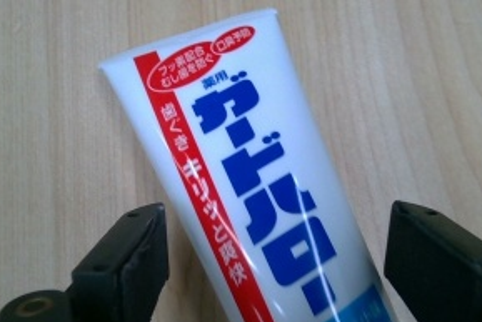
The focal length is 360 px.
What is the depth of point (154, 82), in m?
0.111
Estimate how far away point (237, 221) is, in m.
0.095
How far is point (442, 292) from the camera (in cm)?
7.4
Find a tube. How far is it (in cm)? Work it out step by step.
Pixel: (261, 207)
Opposite edges: (198, 255), (344, 197)
Size in pixels = sqrt((344 - 198)**2 + (255 - 197)**2) = 157 px
Actual size ~ 4.3 cm
Distance = focal length * actual size / size in pixels = 360 * 4.3 / 157 = 9.9 cm
